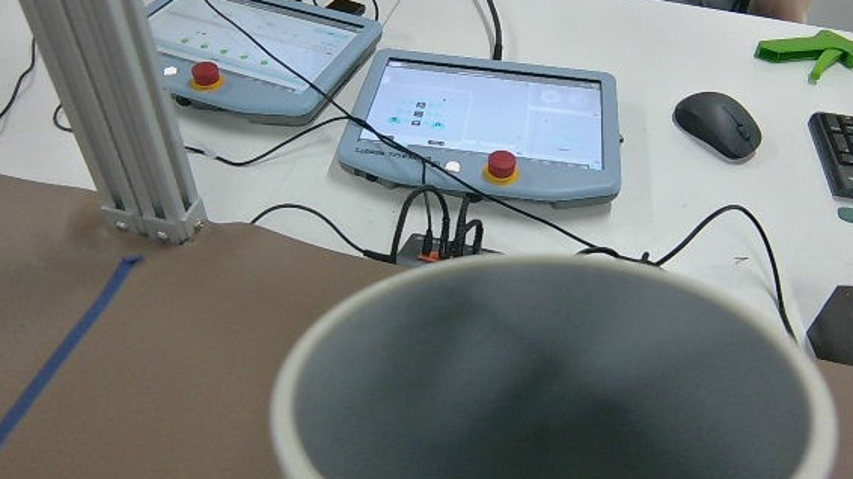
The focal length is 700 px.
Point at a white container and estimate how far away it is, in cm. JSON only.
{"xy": [502, 393], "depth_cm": 14.8}
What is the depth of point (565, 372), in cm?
14.6
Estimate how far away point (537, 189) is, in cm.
70.2
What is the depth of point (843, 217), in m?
0.743
